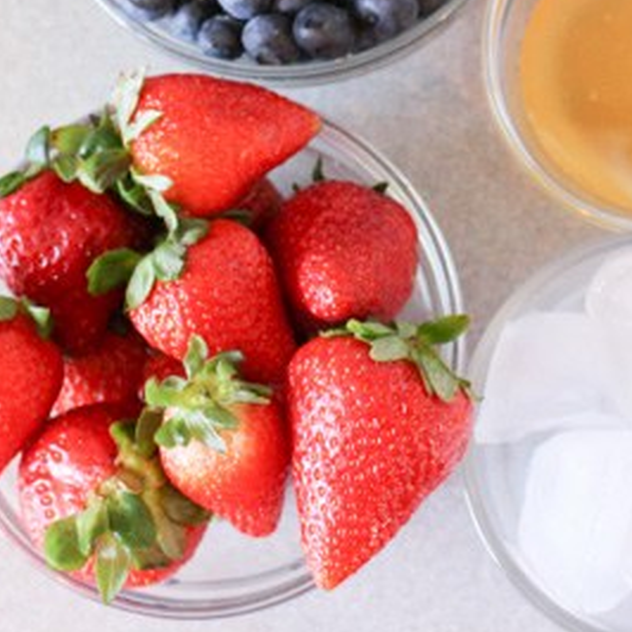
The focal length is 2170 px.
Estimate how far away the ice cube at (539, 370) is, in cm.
47.4
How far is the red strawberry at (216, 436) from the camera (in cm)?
42.3
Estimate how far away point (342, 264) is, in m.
0.45
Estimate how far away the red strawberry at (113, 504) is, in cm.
43.2
